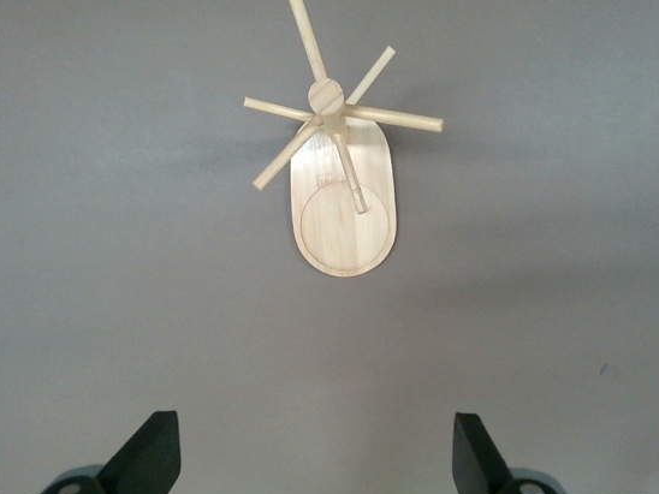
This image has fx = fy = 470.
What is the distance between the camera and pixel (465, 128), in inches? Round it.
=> 24 in
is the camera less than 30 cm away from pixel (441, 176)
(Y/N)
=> N
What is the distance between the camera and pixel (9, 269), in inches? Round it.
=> 26 in
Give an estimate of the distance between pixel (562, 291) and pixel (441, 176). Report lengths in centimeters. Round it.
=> 23 cm
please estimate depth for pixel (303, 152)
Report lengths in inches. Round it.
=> 24 in
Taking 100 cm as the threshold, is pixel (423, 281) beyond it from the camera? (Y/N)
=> N
